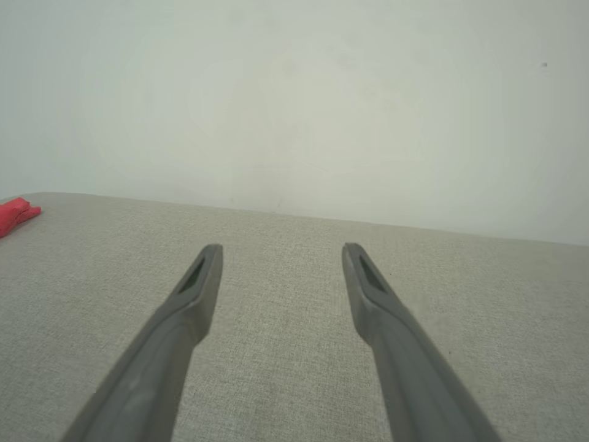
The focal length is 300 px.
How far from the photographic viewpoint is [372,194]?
1.753 feet

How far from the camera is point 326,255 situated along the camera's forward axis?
1.041 feet

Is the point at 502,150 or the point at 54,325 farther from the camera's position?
the point at 502,150

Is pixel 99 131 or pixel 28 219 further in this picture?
pixel 99 131

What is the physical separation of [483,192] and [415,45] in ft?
0.830

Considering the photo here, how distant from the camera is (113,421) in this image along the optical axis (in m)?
0.052

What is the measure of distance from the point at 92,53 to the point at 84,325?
1.718ft

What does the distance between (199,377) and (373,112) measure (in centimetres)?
43.1

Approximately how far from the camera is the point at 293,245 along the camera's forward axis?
33.5 cm

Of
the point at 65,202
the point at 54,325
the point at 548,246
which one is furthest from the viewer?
the point at 65,202

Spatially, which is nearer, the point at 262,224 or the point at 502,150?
the point at 262,224

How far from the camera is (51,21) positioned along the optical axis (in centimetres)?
51.1

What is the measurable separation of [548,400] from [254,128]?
19.48 inches

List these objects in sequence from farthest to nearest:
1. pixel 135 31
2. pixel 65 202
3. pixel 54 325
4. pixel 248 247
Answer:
pixel 135 31
pixel 65 202
pixel 248 247
pixel 54 325

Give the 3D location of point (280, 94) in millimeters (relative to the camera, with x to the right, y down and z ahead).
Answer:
(-24, -206, 491)

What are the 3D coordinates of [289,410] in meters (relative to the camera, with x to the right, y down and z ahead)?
(-0.003, 0.114, 0.180)

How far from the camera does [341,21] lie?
0.427 meters

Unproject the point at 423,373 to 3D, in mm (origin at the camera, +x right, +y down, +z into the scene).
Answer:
(26, 31, 61)

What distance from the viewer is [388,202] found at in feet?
1.754

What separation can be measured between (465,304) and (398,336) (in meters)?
0.226

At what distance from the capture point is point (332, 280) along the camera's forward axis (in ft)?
0.914

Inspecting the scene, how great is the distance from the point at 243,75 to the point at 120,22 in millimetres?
231

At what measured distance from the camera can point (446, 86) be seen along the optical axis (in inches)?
17.16
